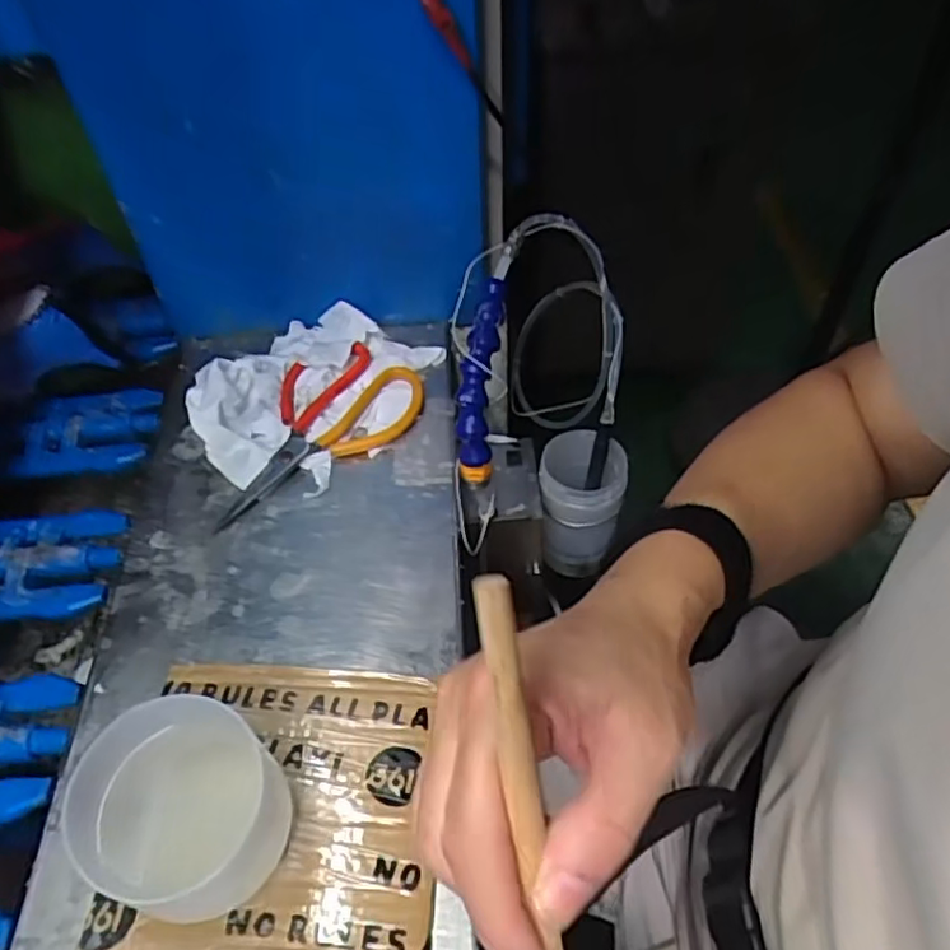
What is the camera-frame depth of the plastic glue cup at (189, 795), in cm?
38.1
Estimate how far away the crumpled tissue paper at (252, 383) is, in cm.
60.5
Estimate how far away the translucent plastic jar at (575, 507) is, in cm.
67.1
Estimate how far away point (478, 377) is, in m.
0.533
